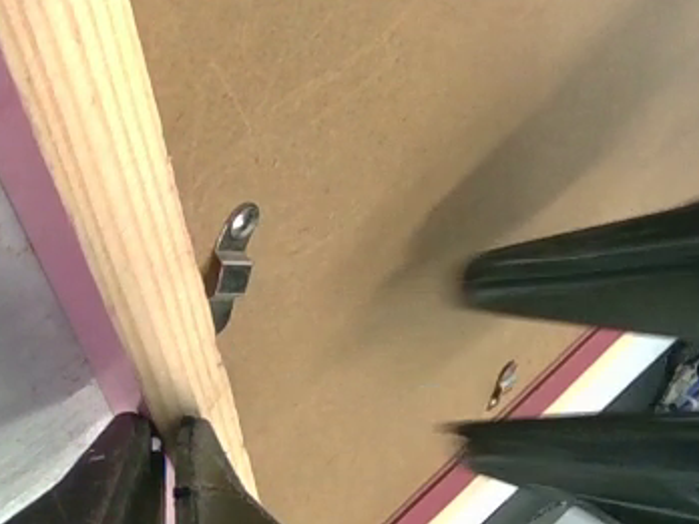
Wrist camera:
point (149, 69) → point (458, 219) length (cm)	10.1
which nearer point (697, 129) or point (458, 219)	point (458, 219)
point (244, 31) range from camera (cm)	12.0
